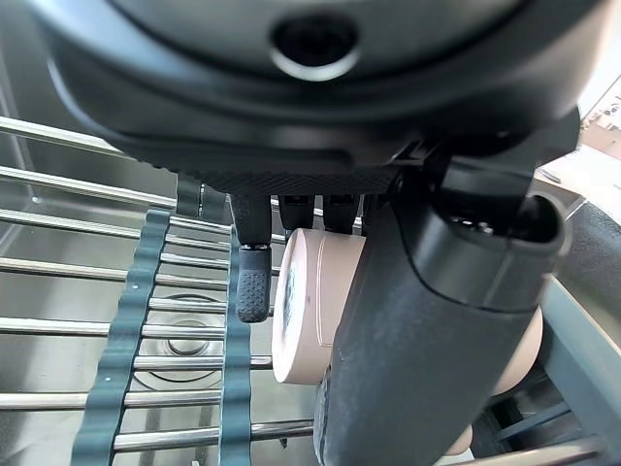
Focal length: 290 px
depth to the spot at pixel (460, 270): 6.0 cm
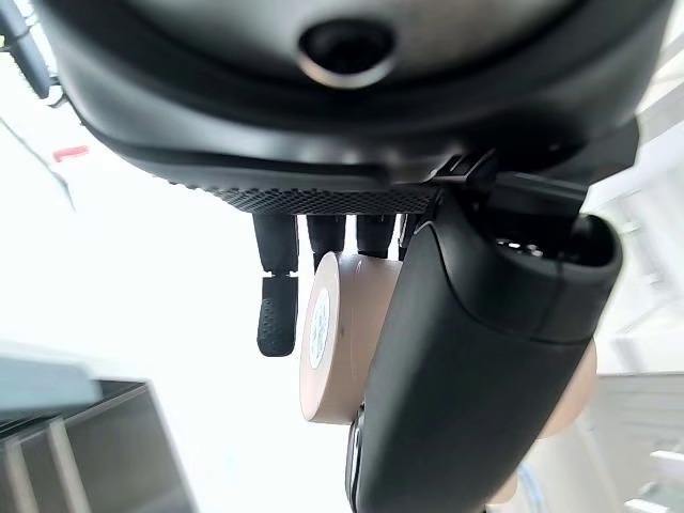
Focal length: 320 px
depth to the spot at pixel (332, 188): 6.8 cm
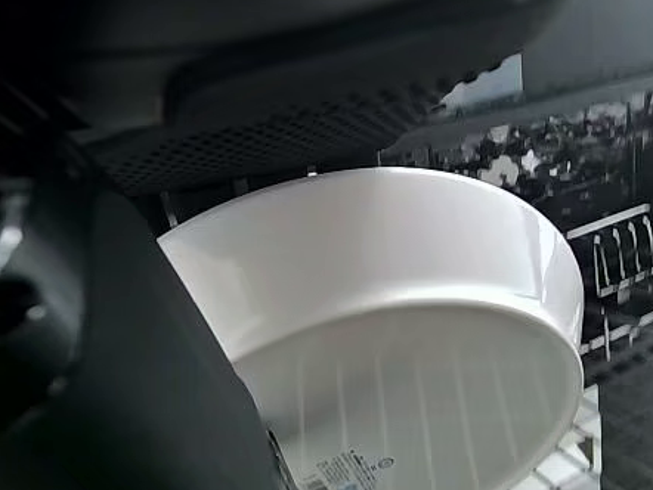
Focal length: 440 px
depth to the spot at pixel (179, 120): 6.2 cm
